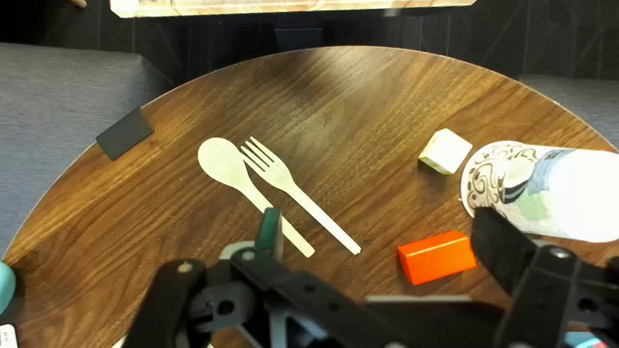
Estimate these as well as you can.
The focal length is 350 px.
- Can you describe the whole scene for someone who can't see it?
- A spoon and a fork lie side by side on a round brown table, with a bright orange block, a small pale block and a decorated cup on its side nearby. Dark gripper parts reach in from the bottom of the view, and grey upholstered seating shows beyond the table's edge.
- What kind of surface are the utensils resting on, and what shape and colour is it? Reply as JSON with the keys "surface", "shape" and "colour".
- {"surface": "table", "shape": "round", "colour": "brown"}
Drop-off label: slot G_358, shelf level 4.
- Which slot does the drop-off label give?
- The label gives slot G_358.
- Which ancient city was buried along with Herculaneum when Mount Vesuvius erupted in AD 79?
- Pompeii was buried along with Herculaneum in that eruption.
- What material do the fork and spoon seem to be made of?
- Pale wood
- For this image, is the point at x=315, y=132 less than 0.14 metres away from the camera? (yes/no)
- No.
